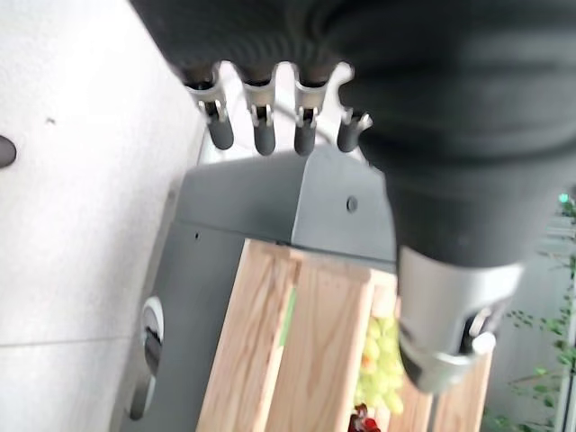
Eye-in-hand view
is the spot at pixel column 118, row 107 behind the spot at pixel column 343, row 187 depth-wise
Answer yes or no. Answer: yes
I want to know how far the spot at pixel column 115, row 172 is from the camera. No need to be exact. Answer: 54 cm
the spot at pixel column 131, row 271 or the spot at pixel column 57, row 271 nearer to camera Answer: the spot at pixel column 57, row 271
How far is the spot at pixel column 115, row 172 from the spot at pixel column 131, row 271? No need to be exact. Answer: 19 cm
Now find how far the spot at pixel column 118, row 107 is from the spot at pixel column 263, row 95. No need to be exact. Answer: 54 cm
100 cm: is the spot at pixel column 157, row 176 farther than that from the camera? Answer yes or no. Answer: no
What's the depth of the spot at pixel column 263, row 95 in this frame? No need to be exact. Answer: 14 cm
